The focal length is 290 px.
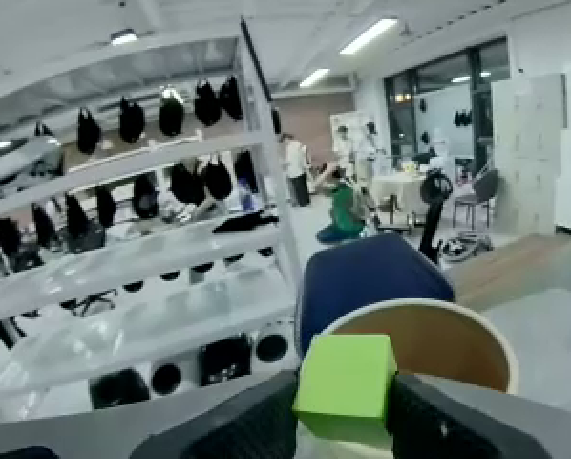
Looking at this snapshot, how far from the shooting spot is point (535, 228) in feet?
8.199

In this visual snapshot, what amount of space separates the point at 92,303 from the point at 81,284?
285.6 cm

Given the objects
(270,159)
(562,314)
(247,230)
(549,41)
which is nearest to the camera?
(562,314)

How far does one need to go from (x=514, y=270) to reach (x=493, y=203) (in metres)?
1.629

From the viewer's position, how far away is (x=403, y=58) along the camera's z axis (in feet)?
14.577

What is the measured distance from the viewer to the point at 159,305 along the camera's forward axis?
168.1 cm

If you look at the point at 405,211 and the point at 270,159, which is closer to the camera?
the point at 270,159

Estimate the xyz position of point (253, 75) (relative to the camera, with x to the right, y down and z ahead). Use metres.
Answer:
(-0.143, -0.599, 1.074)

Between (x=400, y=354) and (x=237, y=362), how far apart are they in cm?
138.1

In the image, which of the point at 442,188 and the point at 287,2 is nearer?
the point at 442,188

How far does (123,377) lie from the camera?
4.861 feet

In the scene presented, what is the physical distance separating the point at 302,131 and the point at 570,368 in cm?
570.9

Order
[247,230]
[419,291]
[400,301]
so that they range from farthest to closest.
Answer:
[247,230] → [419,291] → [400,301]

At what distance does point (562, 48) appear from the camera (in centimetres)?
191.0

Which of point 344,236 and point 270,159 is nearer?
point 270,159

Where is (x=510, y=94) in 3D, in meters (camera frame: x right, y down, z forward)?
(2.434, -1.555, 2.434)

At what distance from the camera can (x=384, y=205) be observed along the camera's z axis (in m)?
4.046

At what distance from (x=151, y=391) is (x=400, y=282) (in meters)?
1.415

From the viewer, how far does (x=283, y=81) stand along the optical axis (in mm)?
5220

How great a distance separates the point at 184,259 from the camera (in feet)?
3.894

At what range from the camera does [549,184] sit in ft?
7.321

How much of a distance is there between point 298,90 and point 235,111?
4.267m

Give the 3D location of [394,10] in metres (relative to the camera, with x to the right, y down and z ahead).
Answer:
(1.219, -2.730, 2.899)
